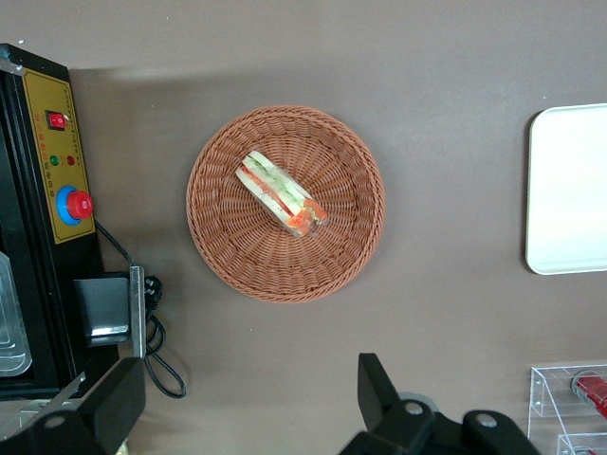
Is the sandwich at pixel column 281, row 193 at a shallower depth than the tray at pixel column 568, row 190? Write 1 for yes and 0 for no.
=> 1
Is point column 58, row 426 at a shallower depth than the basket at pixel column 228, row 257? Write 1 for yes and 0 for no.
=> 1
What's the z-distance of point column 429, row 65 from the camera?
=> about 21.8 inches
